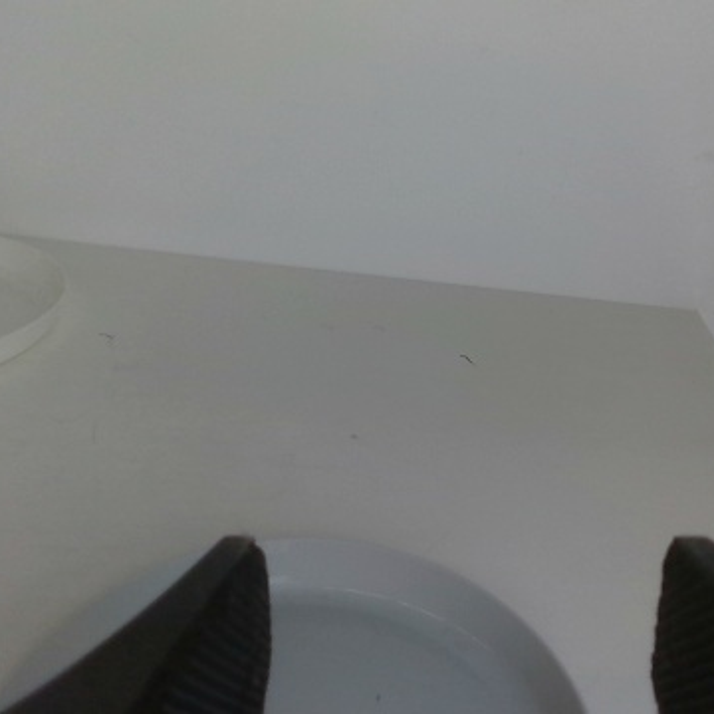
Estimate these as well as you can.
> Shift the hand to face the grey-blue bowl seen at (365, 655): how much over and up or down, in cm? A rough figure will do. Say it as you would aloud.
left: three centimetres / down: fourteen centimetres
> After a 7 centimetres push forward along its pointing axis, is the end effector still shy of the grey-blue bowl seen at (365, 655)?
yes
